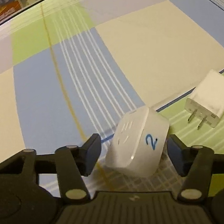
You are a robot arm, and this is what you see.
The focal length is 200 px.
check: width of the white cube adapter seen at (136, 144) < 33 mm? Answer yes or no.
No.
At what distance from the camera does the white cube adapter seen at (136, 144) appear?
Around 14.2 cm.
